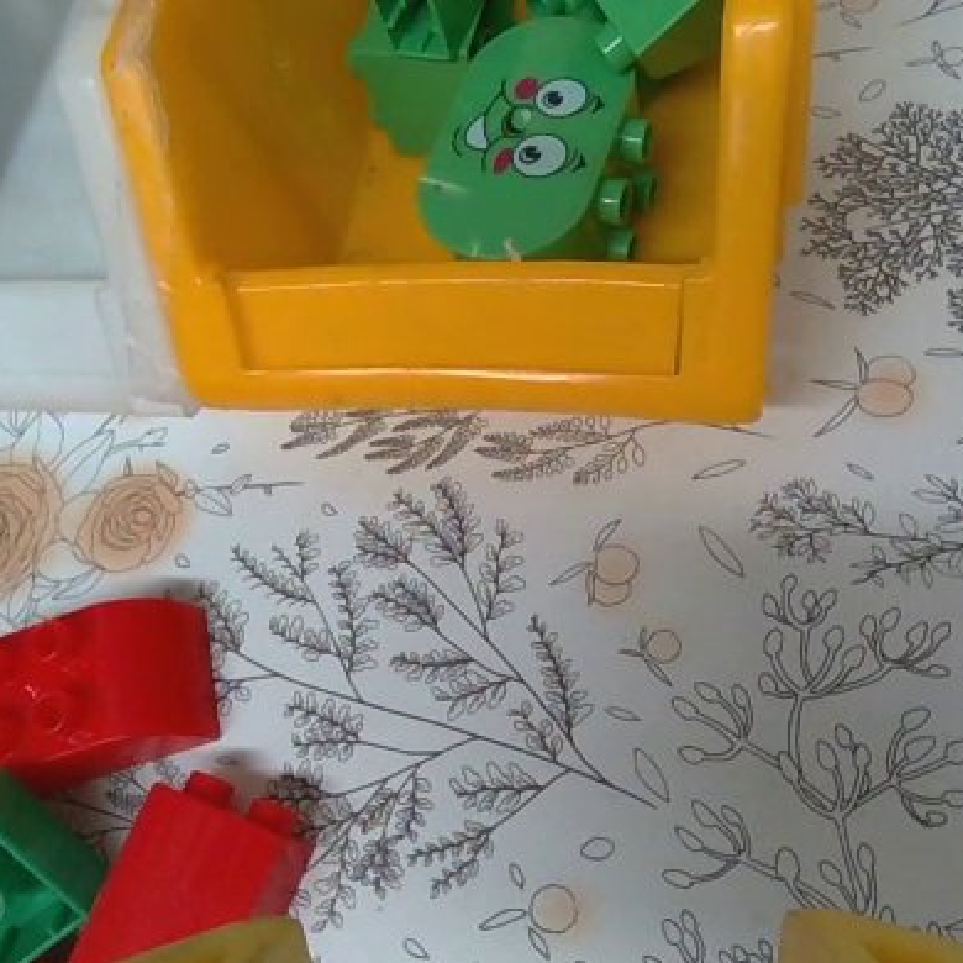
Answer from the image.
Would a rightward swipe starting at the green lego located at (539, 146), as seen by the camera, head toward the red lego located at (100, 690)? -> No.
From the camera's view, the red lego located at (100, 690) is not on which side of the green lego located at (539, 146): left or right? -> Right.
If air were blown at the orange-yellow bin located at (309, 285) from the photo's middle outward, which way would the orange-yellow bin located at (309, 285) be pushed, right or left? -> Left.
